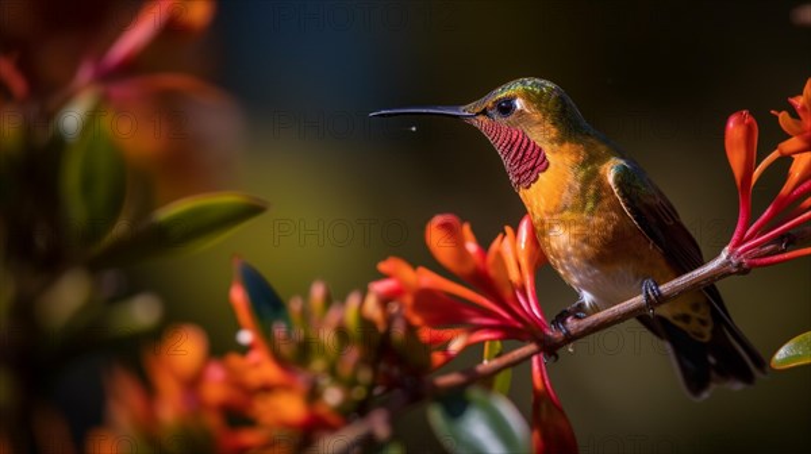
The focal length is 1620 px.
how wide would u say the hummingbird is
I need it in mm.
Answer: 27 millimeters
How much jaw opening does the orange flower at (x=464, y=303) require, in mm?
Answer: 26 millimeters
How far is it from the hummingbird at (x=606, y=227) over to the orange flower at (x=464, y=303), in mm?
Answer: 85 millimeters
From where the camera stands, is the orange flower at (x=464, y=303) or the hummingbird closer?
Answer: the orange flower
